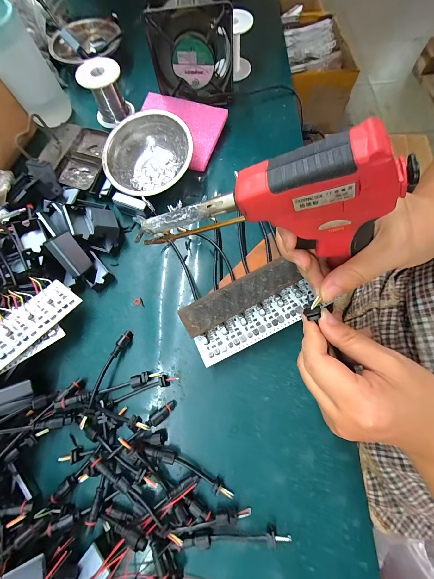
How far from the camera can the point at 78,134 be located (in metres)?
0.388

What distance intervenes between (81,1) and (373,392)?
0.897m

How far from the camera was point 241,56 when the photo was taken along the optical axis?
428 mm

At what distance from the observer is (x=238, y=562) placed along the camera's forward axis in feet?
0.714

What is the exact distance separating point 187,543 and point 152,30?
0.592 meters

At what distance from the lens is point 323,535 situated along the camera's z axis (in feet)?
0.725

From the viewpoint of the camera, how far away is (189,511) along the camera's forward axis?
0.223 metres

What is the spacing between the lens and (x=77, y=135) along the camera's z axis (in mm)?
387

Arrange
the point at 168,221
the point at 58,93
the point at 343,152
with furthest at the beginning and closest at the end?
the point at 58,93 > the point at 168,221 > the point at 343,152

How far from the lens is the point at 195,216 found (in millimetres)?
173

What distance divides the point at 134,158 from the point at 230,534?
48.2 cm

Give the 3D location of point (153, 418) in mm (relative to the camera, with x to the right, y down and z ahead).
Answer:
(-66, 134, 247)

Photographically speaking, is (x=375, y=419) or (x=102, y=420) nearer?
(x=375, y=419)

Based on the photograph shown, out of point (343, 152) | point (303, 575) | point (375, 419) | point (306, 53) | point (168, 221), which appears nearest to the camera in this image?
point (343, 152)

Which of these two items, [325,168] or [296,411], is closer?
[325,168]

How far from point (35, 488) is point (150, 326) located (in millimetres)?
195

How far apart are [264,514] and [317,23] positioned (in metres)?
1.492

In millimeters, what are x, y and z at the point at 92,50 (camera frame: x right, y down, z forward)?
(-231, -442, 441)

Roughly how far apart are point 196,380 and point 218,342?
0.051m

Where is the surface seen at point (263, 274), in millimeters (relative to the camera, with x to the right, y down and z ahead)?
(50, -16, 256)

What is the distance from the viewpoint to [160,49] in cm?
34.0

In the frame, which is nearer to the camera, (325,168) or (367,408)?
(325,168)

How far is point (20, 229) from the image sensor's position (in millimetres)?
295
